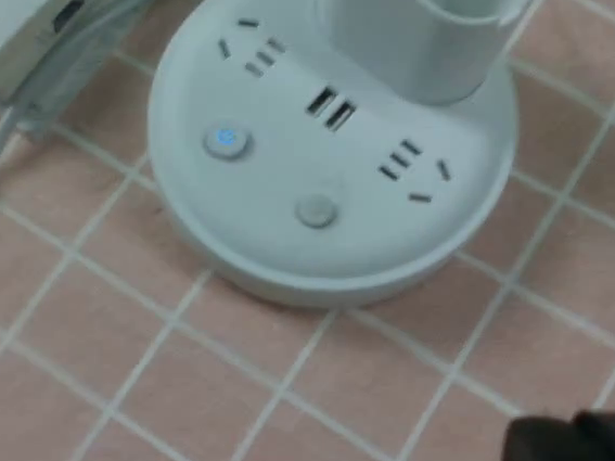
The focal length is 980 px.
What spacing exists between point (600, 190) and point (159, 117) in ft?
0.553

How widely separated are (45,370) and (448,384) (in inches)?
5.70

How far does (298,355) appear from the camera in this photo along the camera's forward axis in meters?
0.357

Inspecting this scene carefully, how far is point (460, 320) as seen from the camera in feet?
1.207

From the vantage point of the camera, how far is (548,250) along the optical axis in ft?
1.244

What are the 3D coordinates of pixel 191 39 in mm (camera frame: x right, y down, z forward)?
(-42, -70, 358)

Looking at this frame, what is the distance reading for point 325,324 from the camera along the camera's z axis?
0.362 meters

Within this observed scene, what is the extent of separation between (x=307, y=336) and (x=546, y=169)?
11.2 centimetres

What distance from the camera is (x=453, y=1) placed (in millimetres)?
325

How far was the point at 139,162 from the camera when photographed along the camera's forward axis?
370mm

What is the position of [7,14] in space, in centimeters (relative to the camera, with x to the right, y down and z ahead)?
(-10.7, -7.7, 34.2)

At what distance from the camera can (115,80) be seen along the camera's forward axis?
0.379 m

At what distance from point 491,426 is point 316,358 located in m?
0.066

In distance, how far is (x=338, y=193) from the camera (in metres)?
0.345

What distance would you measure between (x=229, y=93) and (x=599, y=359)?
0.537 ft

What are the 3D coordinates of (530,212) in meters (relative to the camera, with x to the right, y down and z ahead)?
(0.083, -0.007, 0.382)

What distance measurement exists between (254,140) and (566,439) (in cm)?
24.3

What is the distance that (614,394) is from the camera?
367 mm
